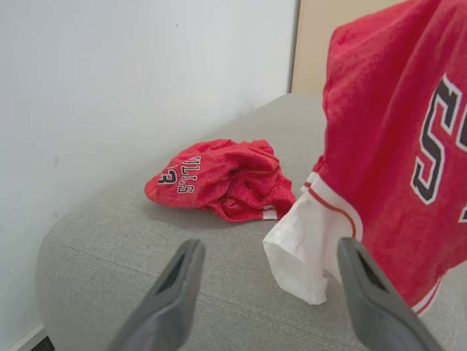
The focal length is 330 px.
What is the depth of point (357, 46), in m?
0.213
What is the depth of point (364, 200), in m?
0.241
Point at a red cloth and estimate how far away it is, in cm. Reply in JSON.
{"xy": [222, 178], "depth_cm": 39.2}
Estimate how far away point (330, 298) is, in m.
0.344
